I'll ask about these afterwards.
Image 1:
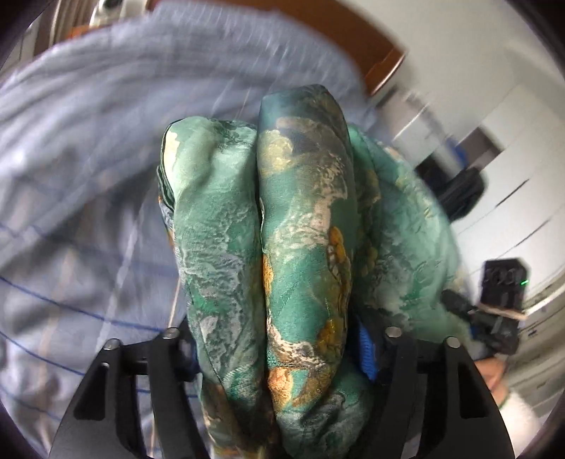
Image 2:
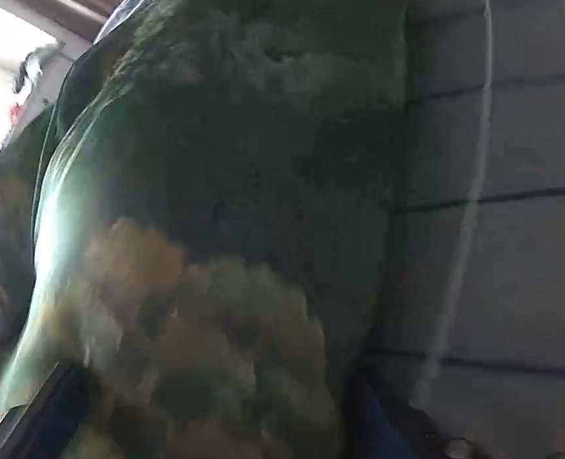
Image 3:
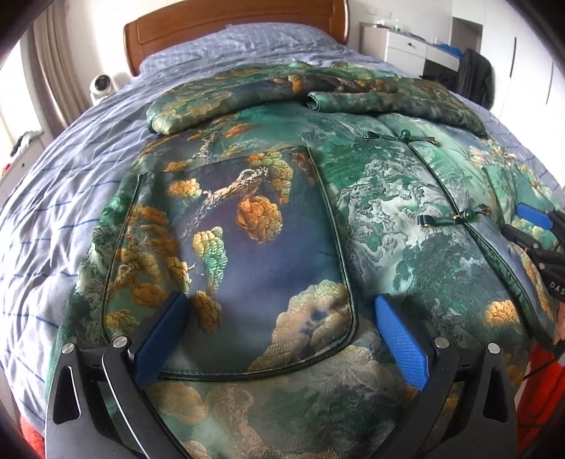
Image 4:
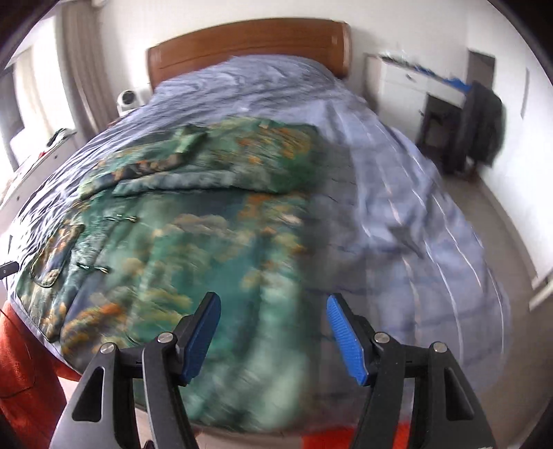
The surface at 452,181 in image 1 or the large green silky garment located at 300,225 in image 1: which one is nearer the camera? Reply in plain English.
In the comparison between the surface at 452,181 in image 1 and the large green silky garment located at 300,225 in image 1, the closer to the camera is the large green silky garment located at 300,225 in image 1.

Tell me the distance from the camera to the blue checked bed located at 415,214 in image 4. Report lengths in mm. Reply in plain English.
From where the picture was taken, the blue checked bed located at 415,214 in image 4 is about 256 millimetres away.

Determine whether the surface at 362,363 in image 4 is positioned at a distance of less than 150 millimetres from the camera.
yes

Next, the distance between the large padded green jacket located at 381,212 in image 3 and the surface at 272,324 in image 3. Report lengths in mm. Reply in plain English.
From the large padded green jacket located at 381,212 in image 3 to the surface at 272,324 in image 3 it is 76 millimetres.

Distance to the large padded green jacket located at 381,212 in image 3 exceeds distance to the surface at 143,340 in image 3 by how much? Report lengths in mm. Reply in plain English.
The offset in depth of the large padded green jacket located at 381,212 in image 3 relative to the surface at 143,340 in image 3 is 41 millimetres.

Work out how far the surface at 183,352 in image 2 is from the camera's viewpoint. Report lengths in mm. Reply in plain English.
The camera sees the surface at 183,352 in image 2 at a depth of 93 millimetres.

